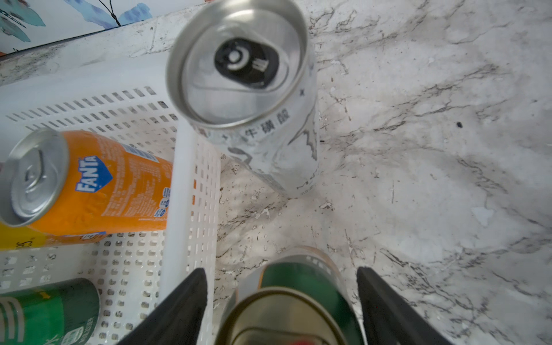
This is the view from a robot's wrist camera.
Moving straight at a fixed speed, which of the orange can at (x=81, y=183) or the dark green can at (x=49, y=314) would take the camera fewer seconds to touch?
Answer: The orange can.
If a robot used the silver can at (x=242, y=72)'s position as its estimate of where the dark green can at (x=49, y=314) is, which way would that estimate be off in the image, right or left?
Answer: Right.
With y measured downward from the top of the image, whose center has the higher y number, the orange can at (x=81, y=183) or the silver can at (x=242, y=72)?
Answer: The orange can.
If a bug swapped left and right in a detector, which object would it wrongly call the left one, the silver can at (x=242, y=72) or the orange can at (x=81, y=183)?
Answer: The silver can.
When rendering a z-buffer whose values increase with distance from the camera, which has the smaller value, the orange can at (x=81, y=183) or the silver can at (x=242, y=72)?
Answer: The silver can.
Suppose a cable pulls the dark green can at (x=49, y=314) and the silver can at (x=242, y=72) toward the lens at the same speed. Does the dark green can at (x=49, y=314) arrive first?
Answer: No.
